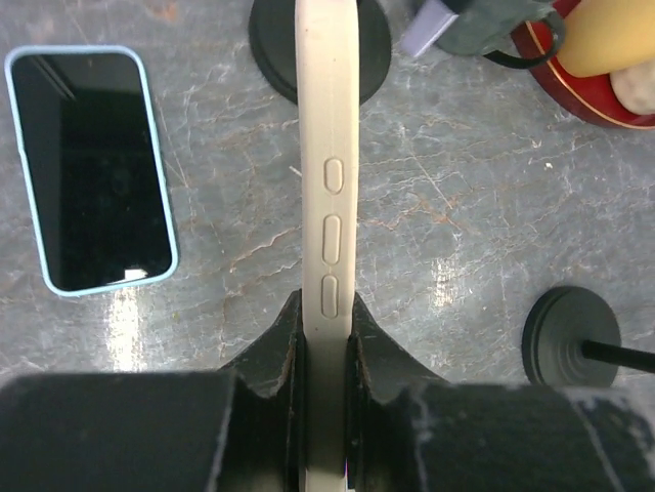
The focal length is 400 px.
| more distant: the point at (427, 300) or the blue-cased phone at pixel (92, 169) | point at (427, 300) |
| camera proximity the point at (81, 163) vs the point at (484, 73) | point at (81, 163) |
| sensor-to-point at (568, 273) distance (mm) | 387 |
| Euclidean the blue-cased phone at pixel (92, 169)–the point at (63, 227) (mm) | 38 |
| d(the point at (568, 273), the point at (484, 73)) (mm) | 206 |
| the point at (284, 220) depth from viewpoint (mm) | 295 |
